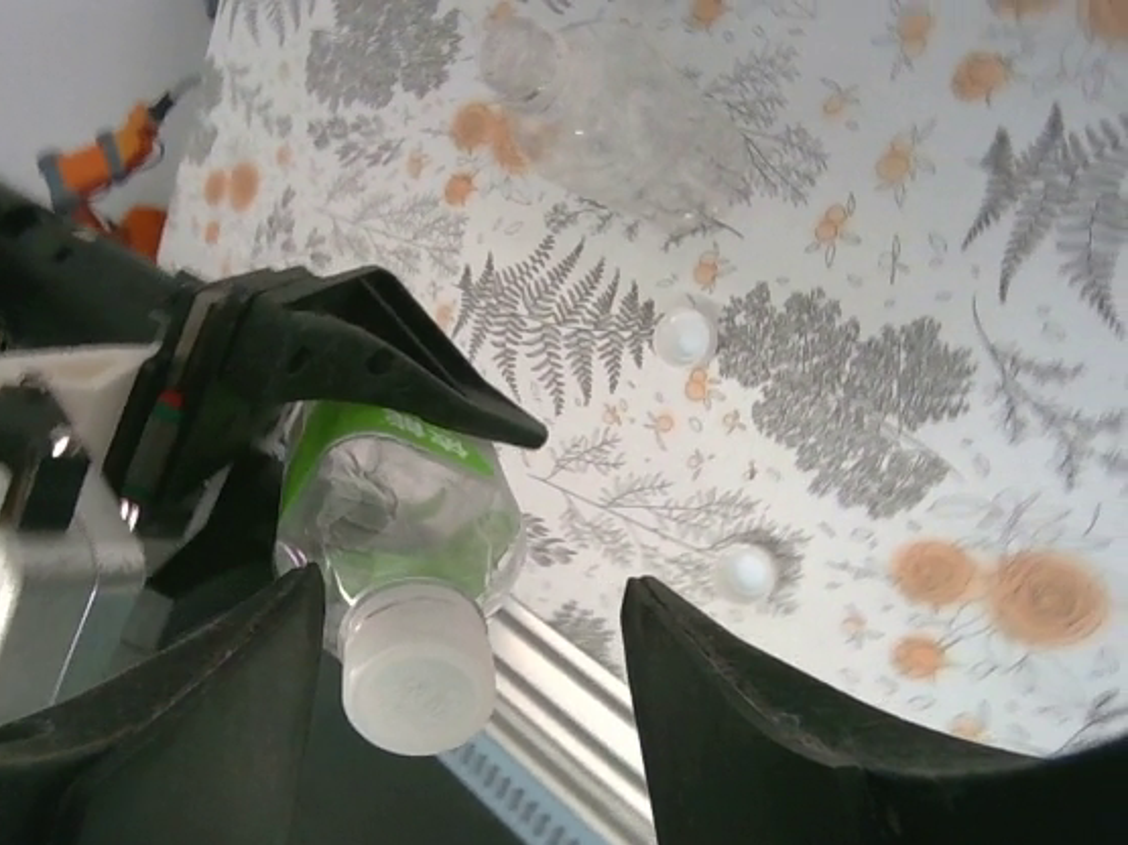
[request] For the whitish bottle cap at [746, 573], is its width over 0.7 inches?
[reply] Yes.
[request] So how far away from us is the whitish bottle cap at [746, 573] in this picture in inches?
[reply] 15.8 inches.
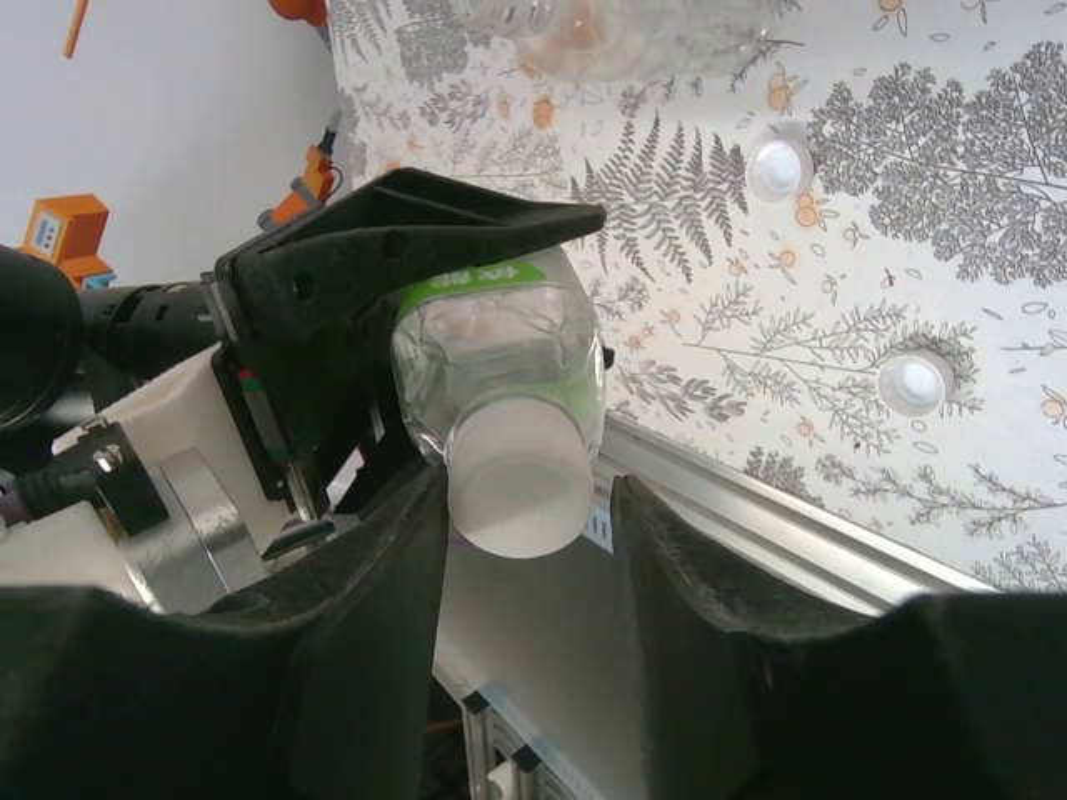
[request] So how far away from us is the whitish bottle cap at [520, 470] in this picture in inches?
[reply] 5.3 inches.
